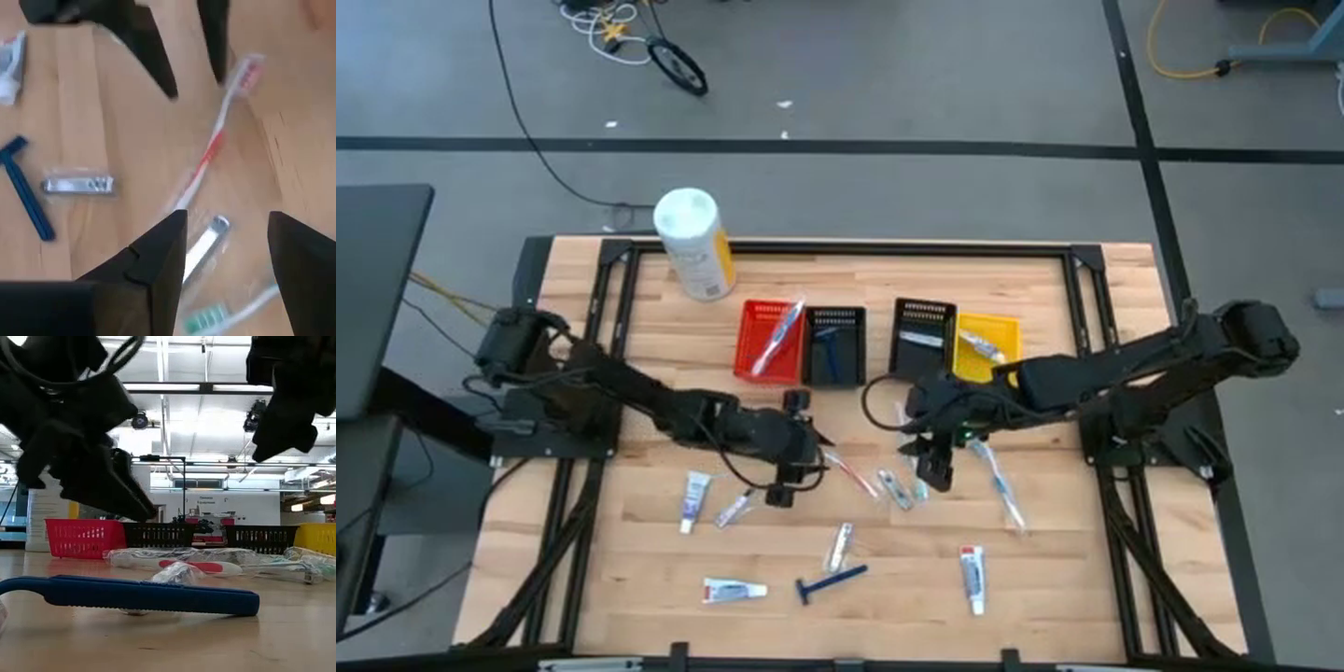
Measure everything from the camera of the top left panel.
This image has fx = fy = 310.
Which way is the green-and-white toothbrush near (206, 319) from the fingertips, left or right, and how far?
Around 9 millimetres left.
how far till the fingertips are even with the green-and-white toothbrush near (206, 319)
Roughly 67 millimetres ahead of the tips.
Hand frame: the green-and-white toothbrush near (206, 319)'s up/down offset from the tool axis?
A correction of 116 millimetres down.
